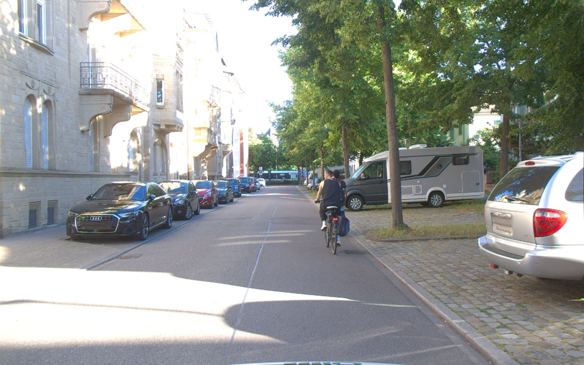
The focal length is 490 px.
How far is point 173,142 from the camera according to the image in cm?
3339

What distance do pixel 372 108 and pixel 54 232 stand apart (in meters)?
16.8

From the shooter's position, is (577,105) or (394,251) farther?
(577,105)

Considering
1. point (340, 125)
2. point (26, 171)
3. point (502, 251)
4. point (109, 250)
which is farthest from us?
point (340, 125)

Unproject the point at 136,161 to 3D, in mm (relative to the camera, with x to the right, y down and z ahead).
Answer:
(-8399, -890, 25699)

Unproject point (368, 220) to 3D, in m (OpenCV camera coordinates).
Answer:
(2.51, 1.37, 17.19)

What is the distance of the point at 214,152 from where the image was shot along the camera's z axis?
45645 millimetres

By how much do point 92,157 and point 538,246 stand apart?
17.4 metres

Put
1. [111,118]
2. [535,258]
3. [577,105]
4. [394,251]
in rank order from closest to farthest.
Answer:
[535,258]
[394,251]
[577,105]
[111,118]

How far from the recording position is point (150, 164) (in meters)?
26.7

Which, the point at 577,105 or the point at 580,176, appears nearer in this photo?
the point at 580,176

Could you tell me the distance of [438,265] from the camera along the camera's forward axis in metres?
8.41

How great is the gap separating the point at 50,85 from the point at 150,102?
1138cm

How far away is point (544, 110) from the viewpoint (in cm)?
1149

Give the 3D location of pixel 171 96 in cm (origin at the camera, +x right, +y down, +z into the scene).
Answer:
(-709, -444, 2773)

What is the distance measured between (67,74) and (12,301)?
1175 centimetres

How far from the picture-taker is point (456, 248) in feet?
33.9

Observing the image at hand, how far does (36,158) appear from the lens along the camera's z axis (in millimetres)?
14687

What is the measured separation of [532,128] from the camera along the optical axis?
40.9ft

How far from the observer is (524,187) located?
20.4 feet

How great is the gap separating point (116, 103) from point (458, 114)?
13.2 meters

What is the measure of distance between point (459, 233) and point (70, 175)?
1262 cm

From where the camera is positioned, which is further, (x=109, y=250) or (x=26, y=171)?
(x=26, y=171)
